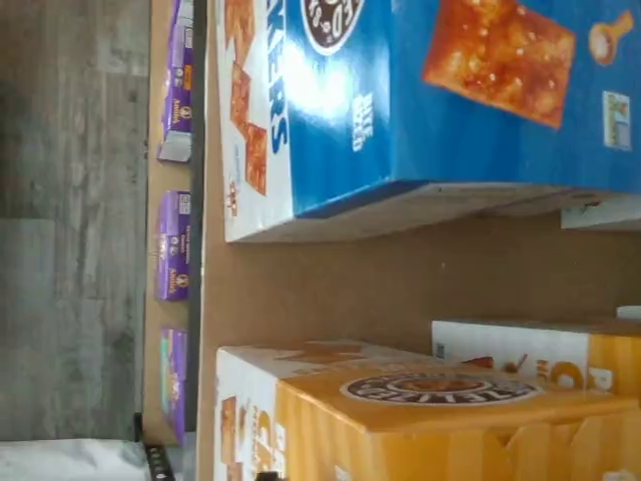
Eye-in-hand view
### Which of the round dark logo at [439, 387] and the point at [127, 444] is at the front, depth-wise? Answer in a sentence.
The round dark logo at [439, 387] sits closer.

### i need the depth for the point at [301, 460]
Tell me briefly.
About 16.6 cm.

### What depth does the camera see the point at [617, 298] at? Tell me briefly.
Somewhere near 41.2 cm.

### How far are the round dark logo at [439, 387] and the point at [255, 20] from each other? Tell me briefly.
Just about 16.3 cm.

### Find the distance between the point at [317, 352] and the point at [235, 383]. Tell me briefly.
~3.8 cm

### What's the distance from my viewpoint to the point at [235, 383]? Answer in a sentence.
The point at [235, 383] sits about 26.0 cm away.

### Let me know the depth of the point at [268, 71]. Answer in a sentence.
The camera is 22.7 cm from the point at [268, 71].

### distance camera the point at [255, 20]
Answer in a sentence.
The point at [255, 20] sits about 24.3 cm away.

